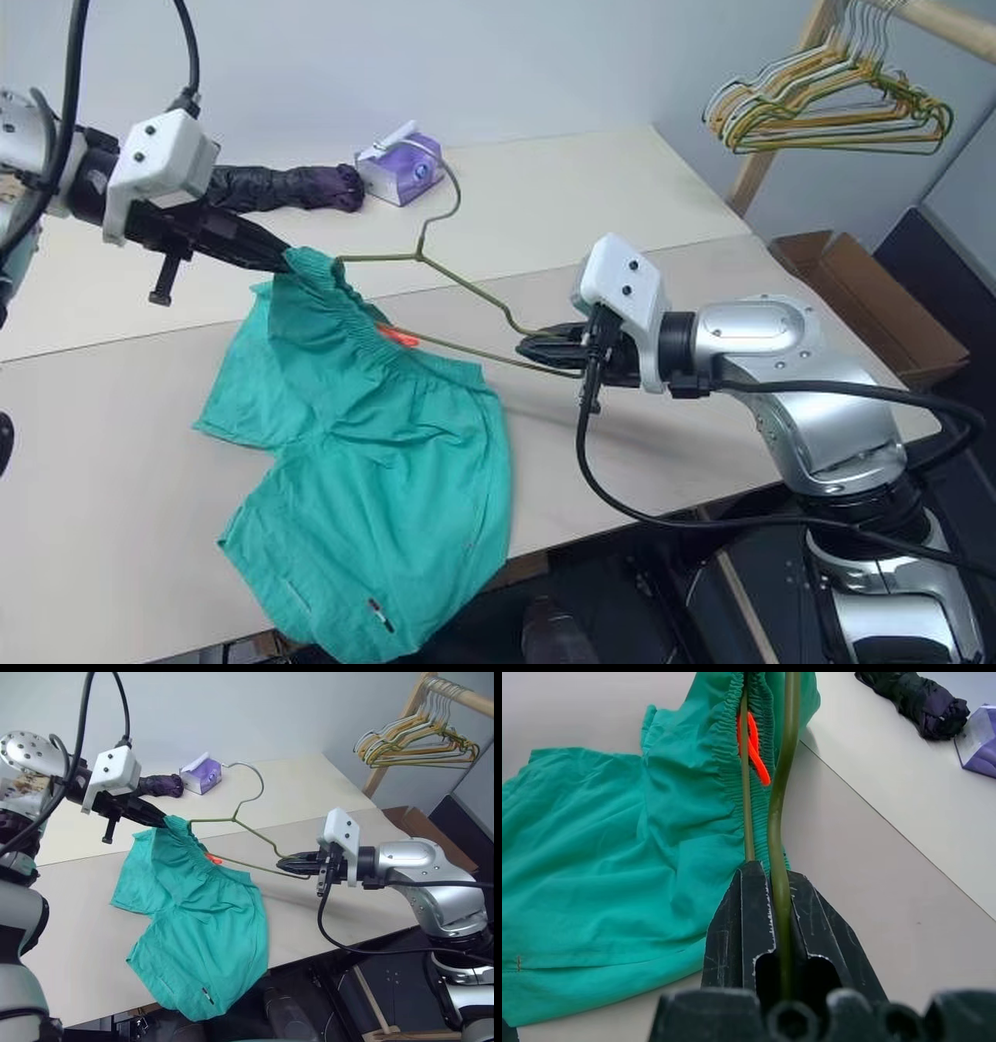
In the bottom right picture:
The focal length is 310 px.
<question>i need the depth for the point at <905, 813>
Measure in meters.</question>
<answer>0.38 m</answer>
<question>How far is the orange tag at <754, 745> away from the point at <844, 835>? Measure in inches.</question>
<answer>8 in</answer>
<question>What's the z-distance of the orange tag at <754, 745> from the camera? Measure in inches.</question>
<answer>7 in</answer>
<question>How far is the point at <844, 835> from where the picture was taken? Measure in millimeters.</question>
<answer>334 mm</answer>
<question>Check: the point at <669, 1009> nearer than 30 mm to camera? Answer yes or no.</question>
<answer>No</answer>
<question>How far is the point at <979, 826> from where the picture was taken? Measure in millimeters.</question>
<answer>384 mm</answer>
